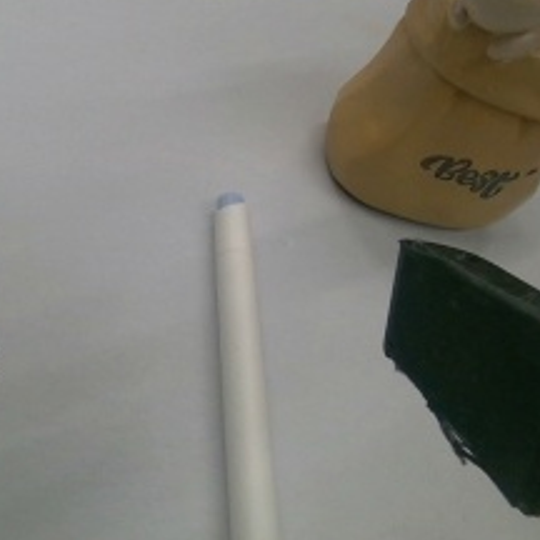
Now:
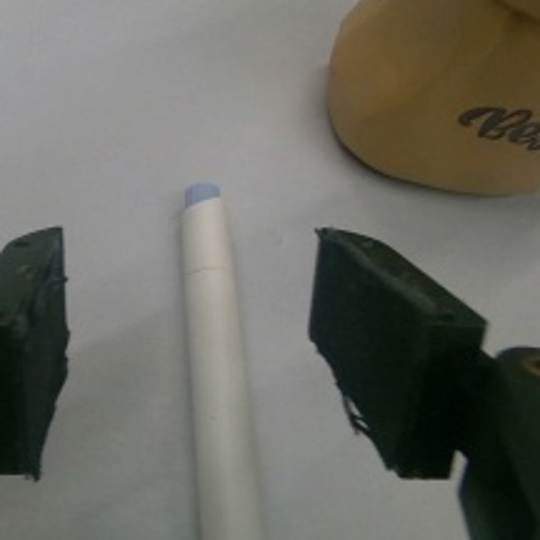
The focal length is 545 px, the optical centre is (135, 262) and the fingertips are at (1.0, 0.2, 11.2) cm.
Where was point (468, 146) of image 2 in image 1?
[427, 184]
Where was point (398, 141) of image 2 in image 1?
[377, 178]
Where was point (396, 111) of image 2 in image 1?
[376, 155]
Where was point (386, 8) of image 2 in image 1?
[371, 82]
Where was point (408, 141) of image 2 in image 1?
[384, 178]
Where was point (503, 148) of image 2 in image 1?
[453, 188]
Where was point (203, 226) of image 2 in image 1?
[232, 224]
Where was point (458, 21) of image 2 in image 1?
[421, 93]
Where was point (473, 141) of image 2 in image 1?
[431, 181]
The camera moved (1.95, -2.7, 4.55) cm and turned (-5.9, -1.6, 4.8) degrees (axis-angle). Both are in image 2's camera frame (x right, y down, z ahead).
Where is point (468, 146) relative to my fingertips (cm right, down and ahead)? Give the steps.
In image 1: (427, 184)
Lens distortion: small
Corrected for the turn = (427, 184) rotated by (5.9, 1.6, -4.8) degrees = (444, 98)
Shift in y = 98 − 146 = -48 px
Pixels from centre = 98 − 262 = -164 px
Depth = (focal length × move down − pixels from centre × move ahead) ÷ shift = (545 × (-2.7) − (-164) × 4.55) ÷ (-48) = (-1471.5 − (-746.2)) ÷ (-48) = -725.3 ÷ (-48) = 15.1 cm
Right of the camera = (x − centre x) × depth ÷ focal length = (468 − 135) × 15.1 ÷ 545 = 9.2 cm
Down from the camera = (y − centre y) × depth ÷ focal length = (146 − 262) × 15.1 ÷ 545 = -3.2 cm
Offset = (right, down, depth) − fingertips = (9.2, -3.2, 15.1) − (1.0, 0.2, 11.2) = (8.2, -3.4, 3.9) cm
If I closed now, would that point be between the fingertips? no
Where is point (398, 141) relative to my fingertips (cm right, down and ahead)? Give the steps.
In image 1: (377, 178)
Lens distortion: small
Corrected for the turn = (377, 178) rotated by (5.9, 1.6, -4.8) degrees = (391, 96)
Shift in y = 96 − 141 = -45 px
Pixels from centre = 96 − 262 = -166 px
Depth = (focal length × move down − pixels from centre × move ahead) ÷ shift = (545 × (-2.7) − (-166) × 4.55) ÷ (-45) = (-1471.5 − (-755.3)) ÷ (-45) = -716.2 ÷ (-45) = 15.9 cm
Right of the camera = (x − centre x) × depth ÷ focal length = (398 − 135) × 15.9 ÷ 545 = 7.7 cm
Down from the camera = (y − centre y) × depth ÷ focal length = (141 − 262) × 15.9 ÷ 545 = -3.5 cm
Offset = (right, down, depth) − fingertips = (7.7, -3.5, 15.9) − (1.0, 0.2, 11.2) = (6.7, -3.7, 4.7) cm
If I closed now, would that point be between the fingertips? no
